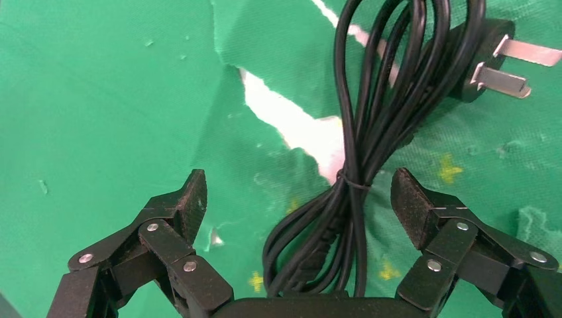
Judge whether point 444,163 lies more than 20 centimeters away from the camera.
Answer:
no
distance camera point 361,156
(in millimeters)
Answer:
~156 millimeters
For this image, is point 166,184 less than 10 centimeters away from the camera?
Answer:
no
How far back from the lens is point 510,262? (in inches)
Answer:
~3.6 inches
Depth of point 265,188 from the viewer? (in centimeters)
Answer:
~20.7 centimeters
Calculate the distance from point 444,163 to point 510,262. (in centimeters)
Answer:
~8.2 centimeters
